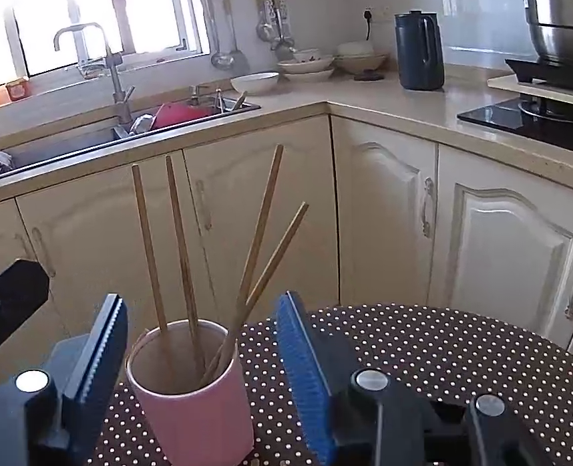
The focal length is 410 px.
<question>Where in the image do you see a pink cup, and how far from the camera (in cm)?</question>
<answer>(193, 412), 25.4 cm</answer>
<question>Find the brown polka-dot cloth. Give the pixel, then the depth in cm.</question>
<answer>(467, 388), 35.1 cm</answer>
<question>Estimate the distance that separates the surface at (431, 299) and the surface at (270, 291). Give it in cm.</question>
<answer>50.6</answer>
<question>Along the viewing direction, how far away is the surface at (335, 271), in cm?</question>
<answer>139.1</answer>
